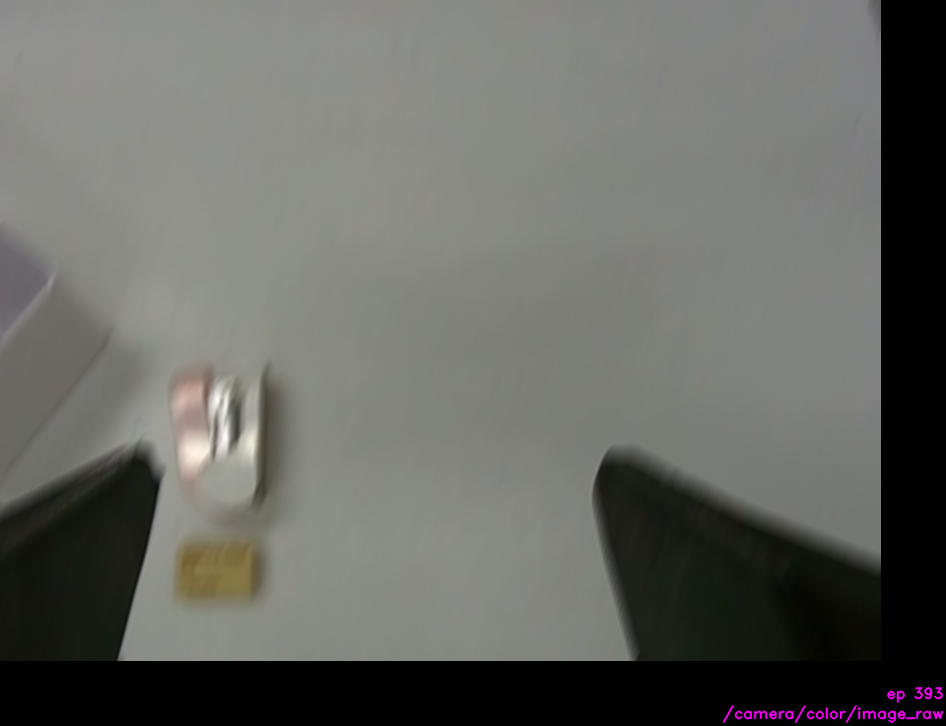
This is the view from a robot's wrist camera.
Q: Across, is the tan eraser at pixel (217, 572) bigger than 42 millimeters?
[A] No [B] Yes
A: A
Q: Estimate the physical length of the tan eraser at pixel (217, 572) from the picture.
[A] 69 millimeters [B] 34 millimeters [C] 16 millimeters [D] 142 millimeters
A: B
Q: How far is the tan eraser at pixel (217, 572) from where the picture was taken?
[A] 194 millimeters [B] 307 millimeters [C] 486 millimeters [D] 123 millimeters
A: B
